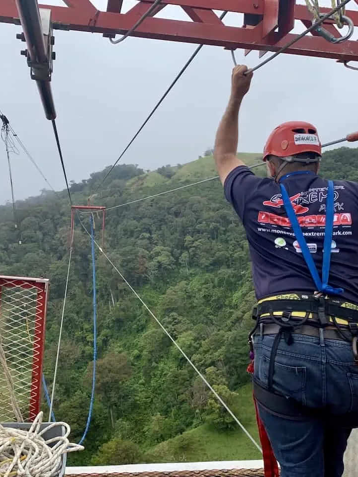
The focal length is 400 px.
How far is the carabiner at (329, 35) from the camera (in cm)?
137.6
